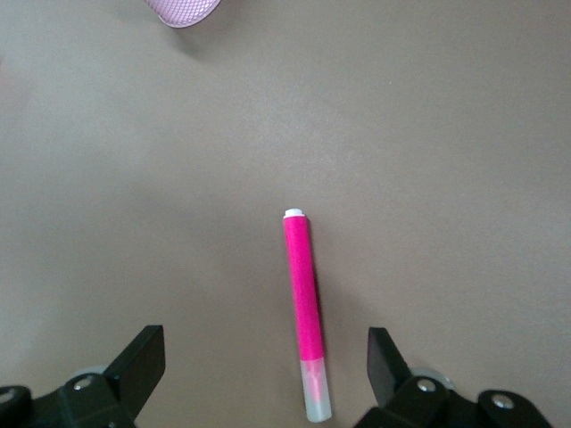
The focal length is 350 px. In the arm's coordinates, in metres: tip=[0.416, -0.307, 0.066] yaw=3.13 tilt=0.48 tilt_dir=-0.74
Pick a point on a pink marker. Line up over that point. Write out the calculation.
Pink marker: pixel (316, 391)
Where the gripper would land: (306, 335)
Gap right in the picture ≈ 0.004 m
Gap up in the picture ≈ -0.034 m
Picture right, in the arm's axes = (cos(yaw), sin(yaw)) = (cos(3.13), sin(3.13)) = (-1.000, 0.012)
Picture up, in the arm's axes = (-sin(yaw), cos(yaw)) = (-0.012, -1.000)
Move = gap right × picture right + gap up × picture up = 0.004 × (-1.000, 0.012) + (-0.034) × (-0.012, -1.000) = (-0.004, 0.034) m
Target = tip + move = (0.416, -0.307) + (-0.004, 0.034) = (0.412, -0.273) m
Distance to move = √((-0.004)² + 0.034²) = 0.034 m
Lined up before moving (within 0.02 m)? 0.034 ≥ 0.02, so no
